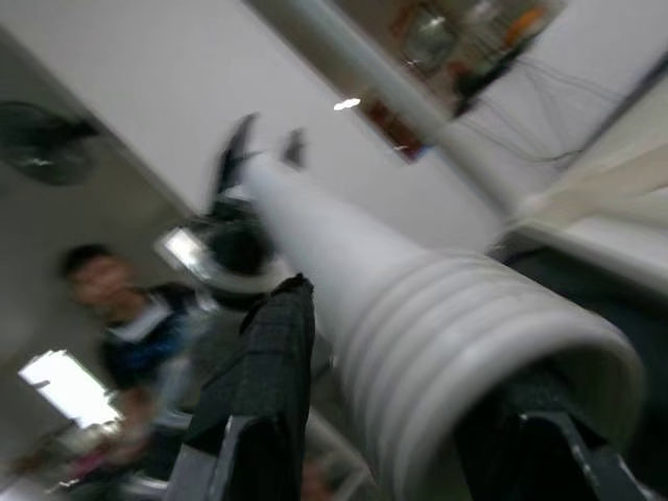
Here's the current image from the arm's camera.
Along the optical axis, pixel (362, 309) is offset behind pixel (493, 378) by 2 centimeters.
Pixel (362, 424) appears at a camera distance of 7 centimeters.
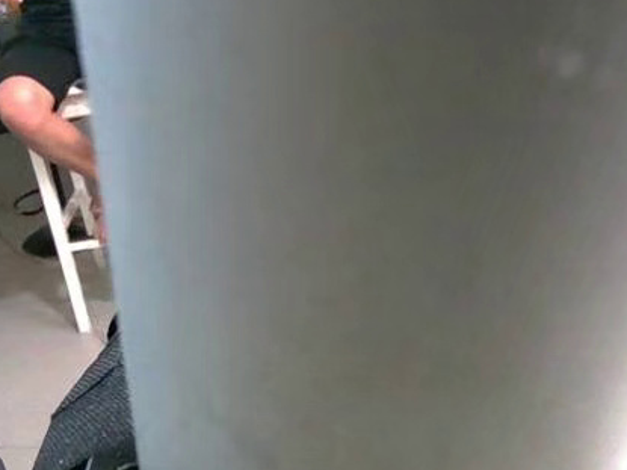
Pixel (535, 236) appears at a camera distance of 4 centimeters.
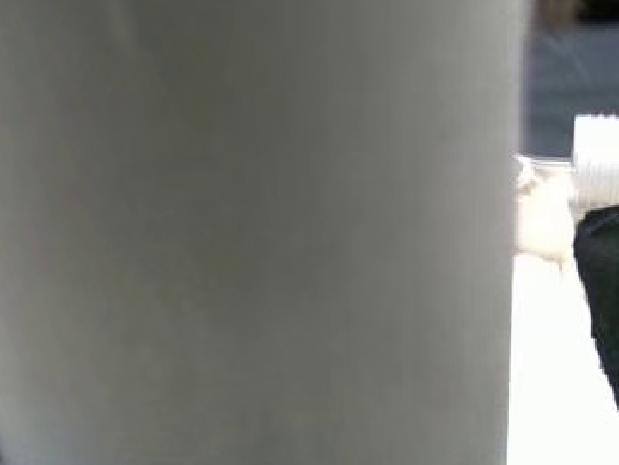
The leg seen at (177, 159) appears at a camera distance of 5 centimeters.
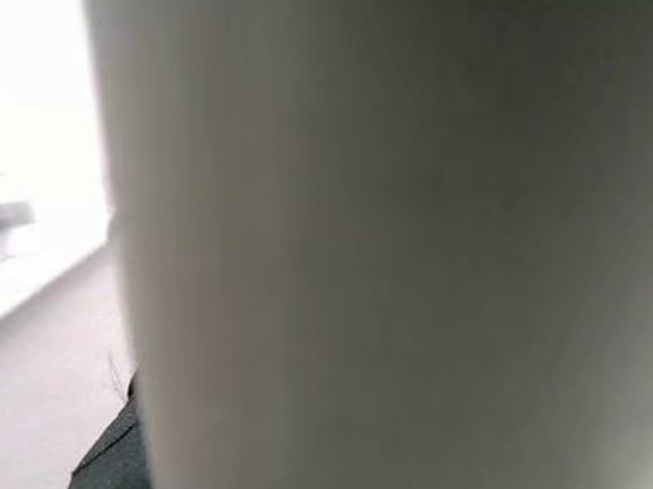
Pixel (638, 428) appears at a camera distance of 6 centimeters.
